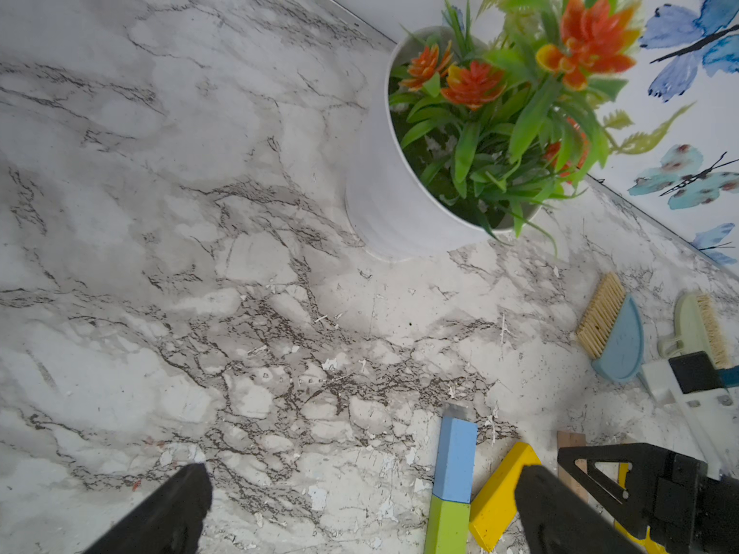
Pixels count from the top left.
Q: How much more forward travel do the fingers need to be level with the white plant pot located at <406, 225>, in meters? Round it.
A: About 0.15 meters
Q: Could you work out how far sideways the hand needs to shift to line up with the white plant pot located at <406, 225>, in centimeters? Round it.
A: Right: 3 centimeters
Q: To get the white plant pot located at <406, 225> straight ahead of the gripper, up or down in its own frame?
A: Up
